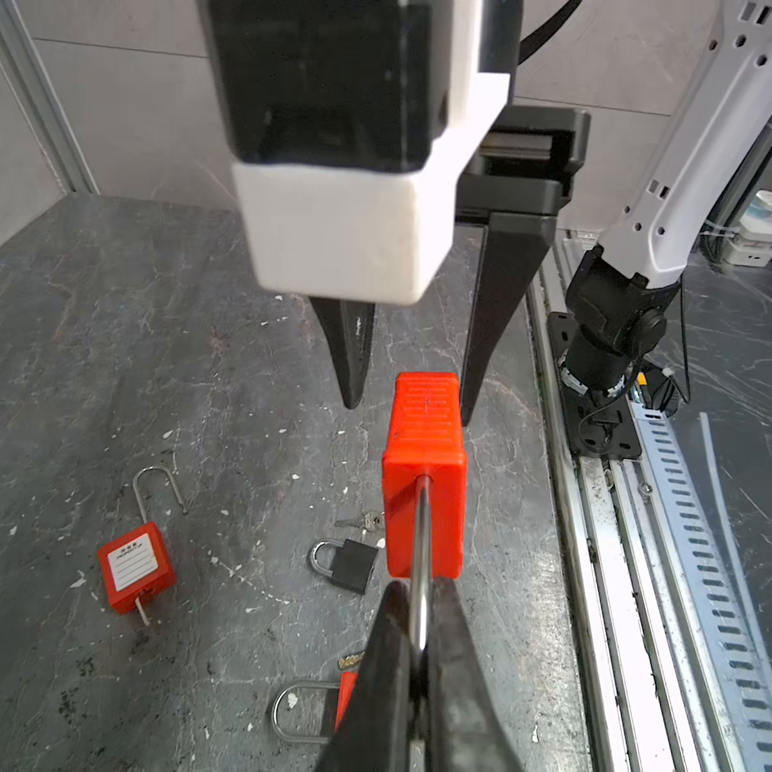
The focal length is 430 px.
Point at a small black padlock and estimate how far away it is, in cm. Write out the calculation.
Location: (354, 556)
Opposite edges: (309, 551), (371, 571)
Size in pixels = sqrt((371 - 309)^2 + (571 - 551)^2) = 65 px
Physical size ≈ 5.4 cm
Depth = focal length * physical size / size in pixels = 430 * 5.4 / 65 = 35.7 cm
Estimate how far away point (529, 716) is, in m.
0.290
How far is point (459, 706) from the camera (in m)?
0.062
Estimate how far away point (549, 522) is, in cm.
38.2
